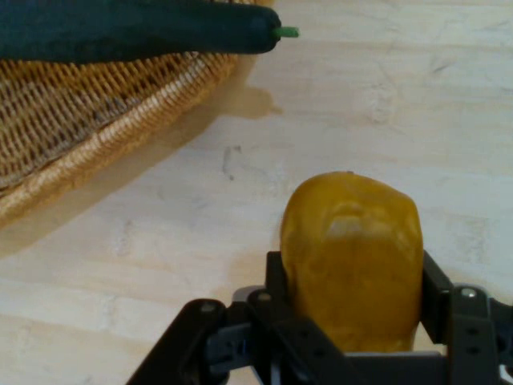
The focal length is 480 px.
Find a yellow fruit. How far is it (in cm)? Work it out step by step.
Pixel: (352, 261)
Edges: (282, 261), (422, 261)
Apparent span = 422 - 282 = 140 px
Real span: about 4.5 cm
Distance from the camera = focal length * real span / apparent span = 480 * 4.5 / 140 = 15.4 cm
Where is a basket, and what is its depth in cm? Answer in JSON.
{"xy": [71, 152], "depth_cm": 23.7}
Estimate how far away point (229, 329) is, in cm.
12.9
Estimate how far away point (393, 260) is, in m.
0.151
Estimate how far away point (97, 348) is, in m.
0.298
